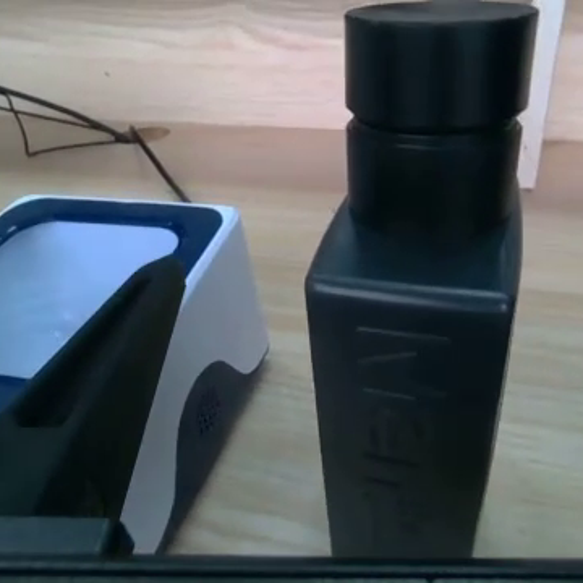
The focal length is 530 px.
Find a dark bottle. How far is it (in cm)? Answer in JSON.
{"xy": [413, 274], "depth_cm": 8.0}
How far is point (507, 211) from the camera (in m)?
0.09
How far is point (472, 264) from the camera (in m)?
0.08
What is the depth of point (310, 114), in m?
0.45
